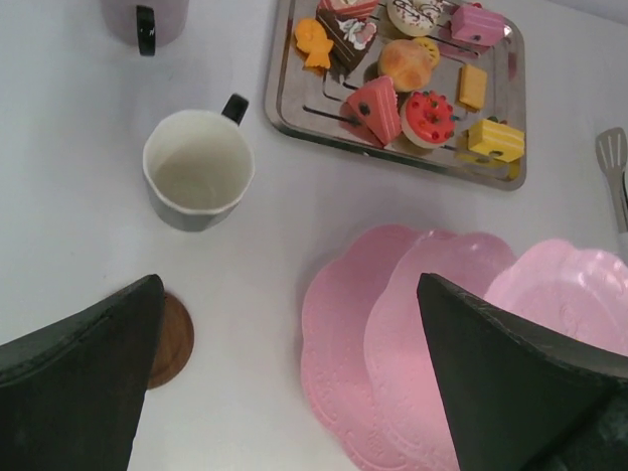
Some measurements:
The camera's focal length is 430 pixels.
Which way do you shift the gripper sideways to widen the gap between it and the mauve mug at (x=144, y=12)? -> right
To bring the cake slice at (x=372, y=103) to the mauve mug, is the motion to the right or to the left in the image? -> left
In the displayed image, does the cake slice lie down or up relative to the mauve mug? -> down
